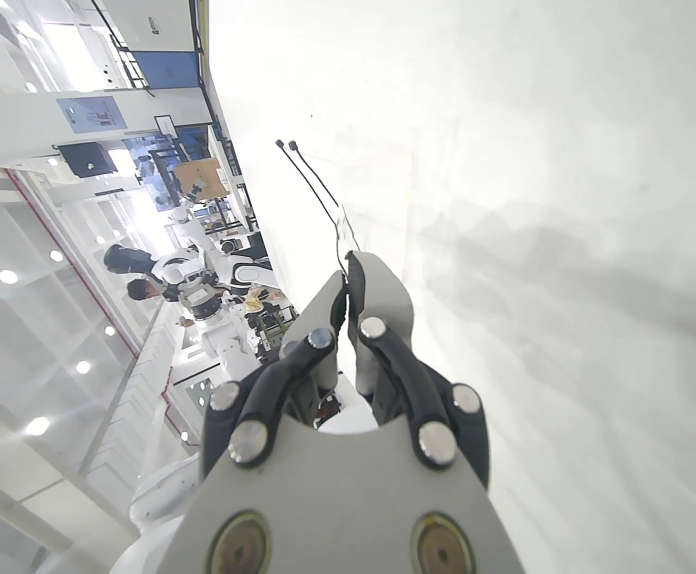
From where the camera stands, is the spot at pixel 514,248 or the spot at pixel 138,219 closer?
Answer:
The spot at pixel 514,248.
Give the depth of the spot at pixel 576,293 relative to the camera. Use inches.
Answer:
About 3.0 in.
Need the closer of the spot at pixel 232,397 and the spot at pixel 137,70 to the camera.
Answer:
The spot at pixel 232,397.
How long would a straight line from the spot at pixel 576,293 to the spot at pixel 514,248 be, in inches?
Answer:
About 0.9 in.
